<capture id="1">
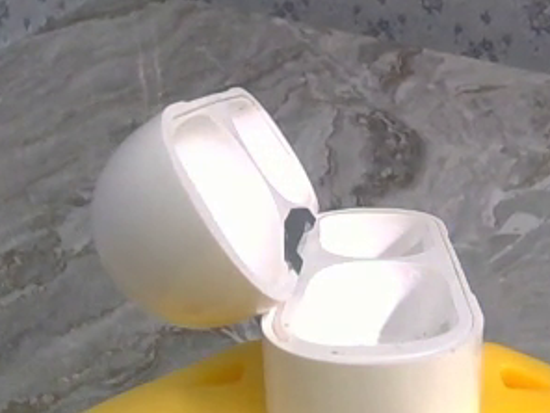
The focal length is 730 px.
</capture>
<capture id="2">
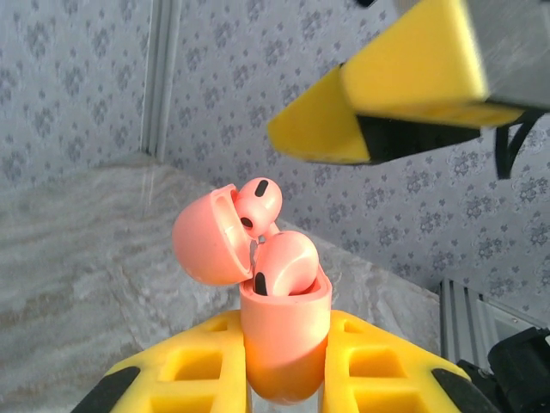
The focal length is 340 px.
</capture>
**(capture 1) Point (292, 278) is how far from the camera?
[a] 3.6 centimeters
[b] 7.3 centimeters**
b

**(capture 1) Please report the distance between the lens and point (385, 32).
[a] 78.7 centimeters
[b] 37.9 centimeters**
a

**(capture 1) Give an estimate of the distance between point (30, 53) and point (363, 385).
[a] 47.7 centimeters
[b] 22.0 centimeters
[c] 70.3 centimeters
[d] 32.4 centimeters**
c

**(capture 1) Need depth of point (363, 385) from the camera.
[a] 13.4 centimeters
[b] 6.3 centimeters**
b

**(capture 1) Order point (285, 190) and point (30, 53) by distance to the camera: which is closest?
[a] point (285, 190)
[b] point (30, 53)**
a

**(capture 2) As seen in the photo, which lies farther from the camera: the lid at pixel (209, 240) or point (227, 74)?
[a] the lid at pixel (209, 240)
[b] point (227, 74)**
b

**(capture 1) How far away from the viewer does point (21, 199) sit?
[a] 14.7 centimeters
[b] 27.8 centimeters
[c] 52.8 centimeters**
c

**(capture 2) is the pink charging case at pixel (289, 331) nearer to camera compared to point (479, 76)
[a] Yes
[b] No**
a

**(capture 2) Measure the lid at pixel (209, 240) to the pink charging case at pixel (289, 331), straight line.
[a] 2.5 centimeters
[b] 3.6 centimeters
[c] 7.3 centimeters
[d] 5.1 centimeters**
a

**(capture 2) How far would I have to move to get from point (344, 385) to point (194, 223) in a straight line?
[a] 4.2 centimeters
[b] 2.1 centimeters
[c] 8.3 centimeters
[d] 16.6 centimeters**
a

